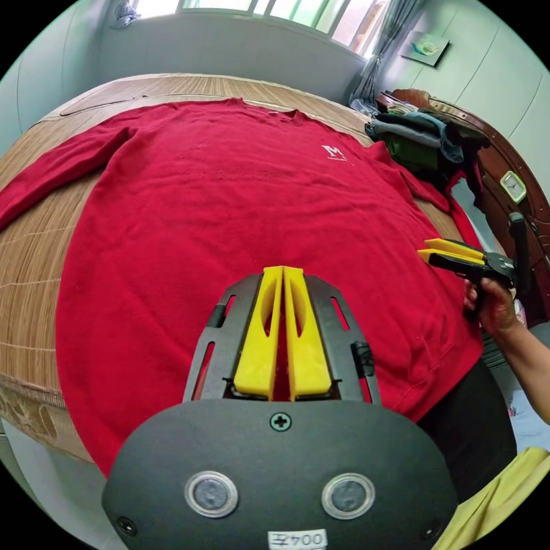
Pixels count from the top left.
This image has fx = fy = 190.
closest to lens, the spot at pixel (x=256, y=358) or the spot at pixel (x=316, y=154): the spot at pixel (x=256, y=358)
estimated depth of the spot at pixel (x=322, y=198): 264 mm
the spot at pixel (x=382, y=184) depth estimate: 392 mm
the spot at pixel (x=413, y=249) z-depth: 274 mm
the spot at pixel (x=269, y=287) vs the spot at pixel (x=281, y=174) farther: the spot at pixel (x=281, y=174)
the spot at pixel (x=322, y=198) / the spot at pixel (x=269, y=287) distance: 211 mm
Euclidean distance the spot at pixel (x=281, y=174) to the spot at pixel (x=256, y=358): 268 mm
